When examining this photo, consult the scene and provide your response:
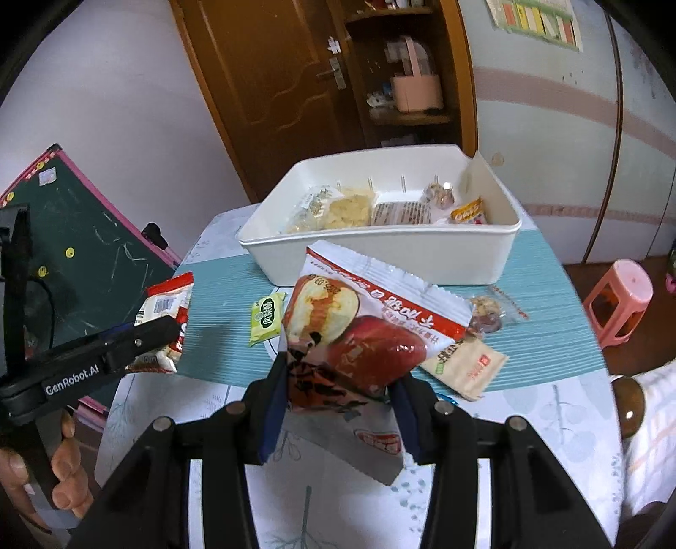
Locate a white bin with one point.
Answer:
[380,249]

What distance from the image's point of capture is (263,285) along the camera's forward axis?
0.359 m

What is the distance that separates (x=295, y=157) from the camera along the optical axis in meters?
1.430

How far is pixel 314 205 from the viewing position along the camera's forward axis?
15.32 inches

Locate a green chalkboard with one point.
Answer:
[97,253]

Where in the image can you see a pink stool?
(619, 295)

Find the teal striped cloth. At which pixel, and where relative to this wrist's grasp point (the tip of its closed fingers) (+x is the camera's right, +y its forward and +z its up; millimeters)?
(540,295), offset (234, 104, 31)

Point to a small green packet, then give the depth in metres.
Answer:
(265,314), 0.294 metres

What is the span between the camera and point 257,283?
364mm

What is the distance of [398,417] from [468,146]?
35.18 inches

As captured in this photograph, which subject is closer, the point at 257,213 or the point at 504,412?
the point at 504,412

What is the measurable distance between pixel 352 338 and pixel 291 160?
1614 mm

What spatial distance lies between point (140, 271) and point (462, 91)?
1107 millimetres

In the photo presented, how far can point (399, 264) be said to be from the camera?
263mm

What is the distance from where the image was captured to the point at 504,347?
0.693 feet

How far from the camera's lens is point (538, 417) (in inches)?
6.12

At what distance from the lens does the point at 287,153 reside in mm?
1412

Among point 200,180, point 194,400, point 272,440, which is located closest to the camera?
point 272,440

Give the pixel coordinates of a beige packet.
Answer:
(464, 362)

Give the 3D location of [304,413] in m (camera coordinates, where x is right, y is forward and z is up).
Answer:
(-0.015, 0.106, -0.055)

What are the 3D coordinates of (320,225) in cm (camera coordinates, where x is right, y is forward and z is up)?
(-2.3, 33.1, 8.5)

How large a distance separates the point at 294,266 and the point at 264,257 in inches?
1.48

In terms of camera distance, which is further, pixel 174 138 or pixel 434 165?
pixel 174 138
